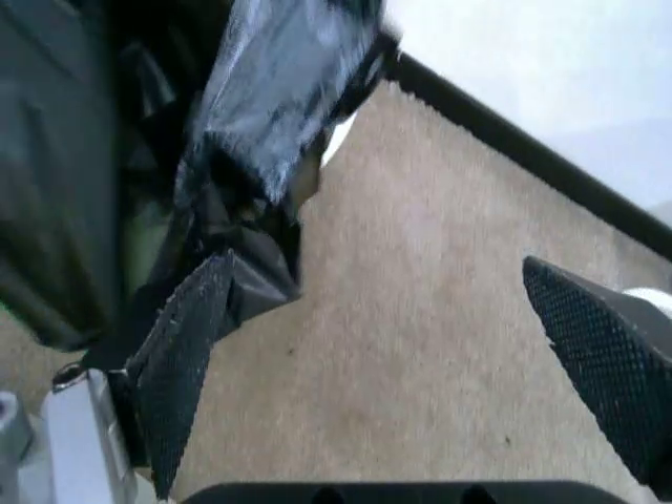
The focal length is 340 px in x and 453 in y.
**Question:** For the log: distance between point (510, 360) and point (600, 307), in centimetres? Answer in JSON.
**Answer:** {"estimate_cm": 49.9}

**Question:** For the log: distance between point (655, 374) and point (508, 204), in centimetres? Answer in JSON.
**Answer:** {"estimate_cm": 61.9}

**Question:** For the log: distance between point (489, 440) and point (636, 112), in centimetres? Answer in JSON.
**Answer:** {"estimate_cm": 47.0}

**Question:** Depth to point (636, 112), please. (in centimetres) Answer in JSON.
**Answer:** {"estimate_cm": 55.1}

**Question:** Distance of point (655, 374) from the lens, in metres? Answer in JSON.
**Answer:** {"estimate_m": 0.071}

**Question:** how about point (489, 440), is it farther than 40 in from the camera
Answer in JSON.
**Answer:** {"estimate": false}

